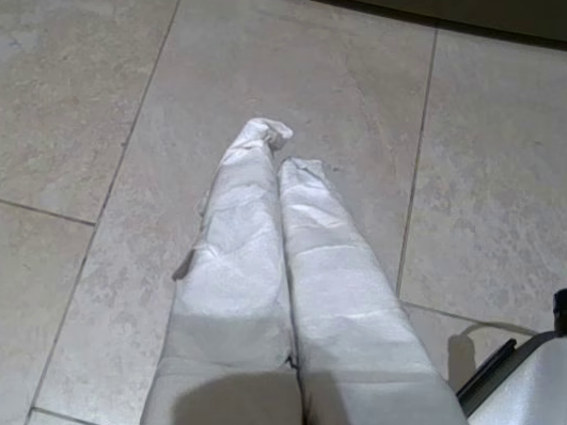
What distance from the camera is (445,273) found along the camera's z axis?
810 millimetres

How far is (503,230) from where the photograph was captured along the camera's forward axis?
84.4 cm

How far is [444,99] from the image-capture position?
0.913 metres

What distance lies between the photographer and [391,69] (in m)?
0.922

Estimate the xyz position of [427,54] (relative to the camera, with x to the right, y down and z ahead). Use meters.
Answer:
(0.187, -0.209, 0.939)

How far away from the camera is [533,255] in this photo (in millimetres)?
834

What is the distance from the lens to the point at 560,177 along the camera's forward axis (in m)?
0.884

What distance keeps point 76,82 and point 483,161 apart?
1.685ft

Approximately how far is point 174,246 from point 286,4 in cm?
38.3

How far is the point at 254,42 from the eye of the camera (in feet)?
2.992

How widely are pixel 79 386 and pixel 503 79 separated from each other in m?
0.653

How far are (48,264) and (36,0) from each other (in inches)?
14.85

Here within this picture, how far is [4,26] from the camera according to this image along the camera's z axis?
0.869 meters

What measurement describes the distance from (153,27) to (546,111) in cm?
51.9

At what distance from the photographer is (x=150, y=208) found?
79.2cm

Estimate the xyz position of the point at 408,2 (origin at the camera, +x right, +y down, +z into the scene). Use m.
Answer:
(0.159, -0.274, 0.921)

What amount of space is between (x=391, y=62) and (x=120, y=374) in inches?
20.69

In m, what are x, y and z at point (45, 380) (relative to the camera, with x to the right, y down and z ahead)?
(-0.247, 0.173, 0.696)
